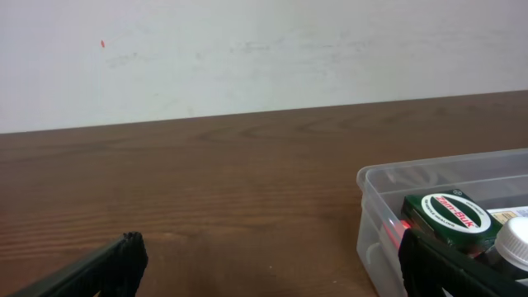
How far off is the white cap at <512, 235> from the hand's fingertips (centimetres)? No need to be exact. 17
